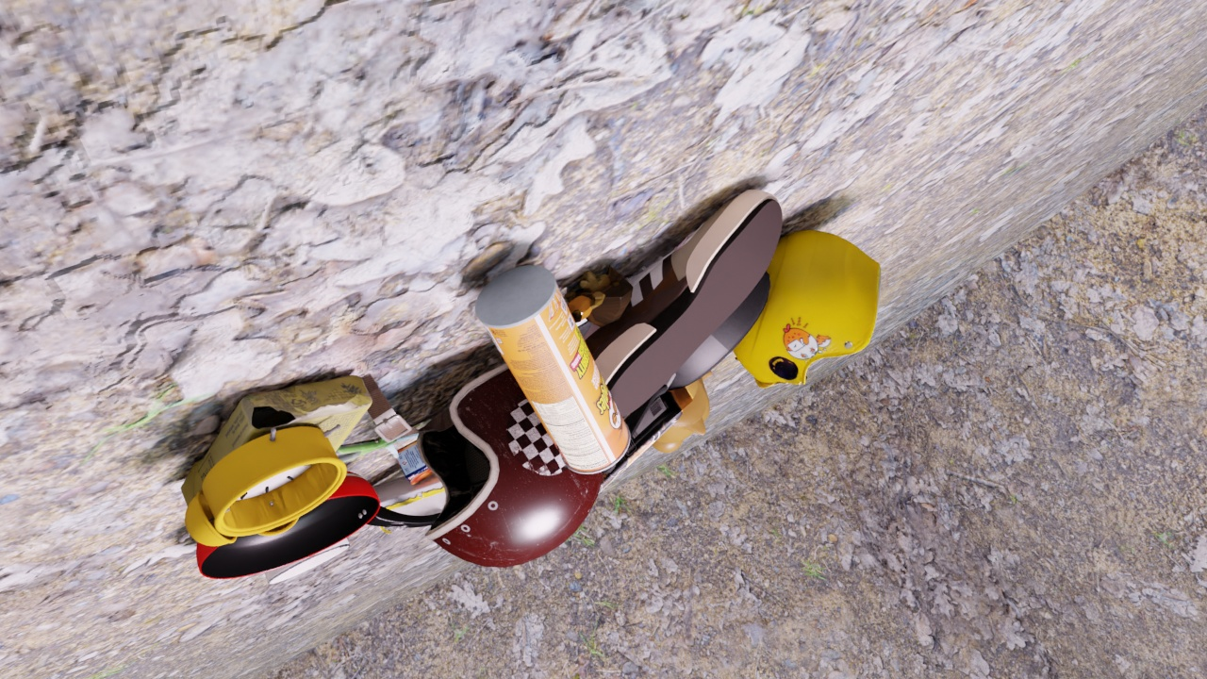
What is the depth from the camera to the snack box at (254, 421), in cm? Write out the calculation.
Opposite edges: (194, 464), (372, 402)
True span across the line of sight: about 17.4 cm
Span in pixels = sqrt((372 - 194)^2 + (464 - 402)^2) = 188 px
Focal length: about 870 px
Depth = focal length * true span / span in pixels = 870 * 17.4 / 188 = 80.5 cm
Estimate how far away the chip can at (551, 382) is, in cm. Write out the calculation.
Opposite edges: (501, 273), (615, 465)
True span across the line of sight: about 20.9 cm
Span in pixels = sqrt((615 - 501)^2 + (465 - 273)^2) = 223 px
Depth = focal length * true span / span in pixels = 870 * 20.9 / 223 = 81.5 cm
